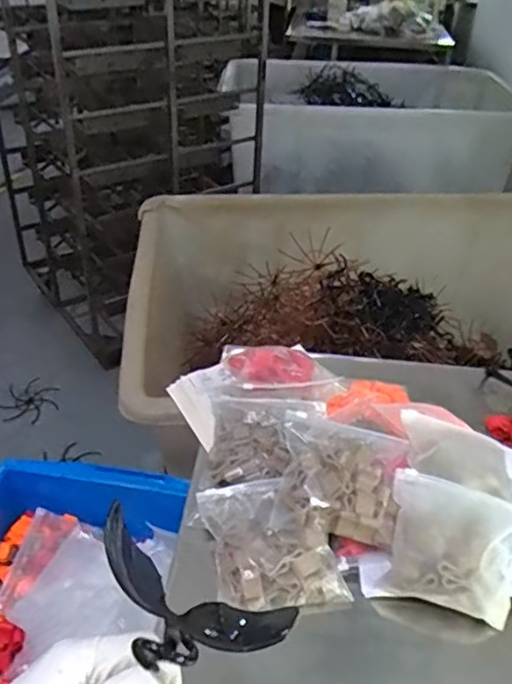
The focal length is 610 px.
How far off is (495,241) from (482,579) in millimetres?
1345

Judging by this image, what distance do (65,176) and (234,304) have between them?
33.84 inches

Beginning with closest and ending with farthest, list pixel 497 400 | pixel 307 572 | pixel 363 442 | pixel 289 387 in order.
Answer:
pixel 307 572, pixel 363 442, pixel 289 387, pixel 497 400

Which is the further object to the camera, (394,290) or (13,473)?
(394,290)

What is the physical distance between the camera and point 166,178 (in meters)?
2.05

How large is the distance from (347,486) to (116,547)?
0.35 m

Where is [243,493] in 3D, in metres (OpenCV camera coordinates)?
(-0.014, 0.174, 0.700)

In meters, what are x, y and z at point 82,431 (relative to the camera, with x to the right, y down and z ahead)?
(-0.538, 0.276, 1.890)

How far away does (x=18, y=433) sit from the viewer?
6.036 feet

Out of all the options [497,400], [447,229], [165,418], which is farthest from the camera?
[447,229]

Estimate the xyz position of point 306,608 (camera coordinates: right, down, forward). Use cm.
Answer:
(5.2, 27.5, 63.0)

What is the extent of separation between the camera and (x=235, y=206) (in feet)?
5.33

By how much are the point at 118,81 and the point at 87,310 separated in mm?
824

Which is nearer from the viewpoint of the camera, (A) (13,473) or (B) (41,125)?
(A) (13,473)

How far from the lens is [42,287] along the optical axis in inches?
95.39

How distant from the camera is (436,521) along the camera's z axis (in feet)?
2.15

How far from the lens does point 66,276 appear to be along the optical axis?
2.20 m

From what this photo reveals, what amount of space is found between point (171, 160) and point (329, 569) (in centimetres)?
156.4

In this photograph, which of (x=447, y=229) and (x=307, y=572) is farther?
(x=447, y=229)

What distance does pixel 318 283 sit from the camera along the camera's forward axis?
4.938ft

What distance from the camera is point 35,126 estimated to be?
223.9cm

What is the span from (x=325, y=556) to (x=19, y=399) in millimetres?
1624

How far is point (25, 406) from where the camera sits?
6.589ft
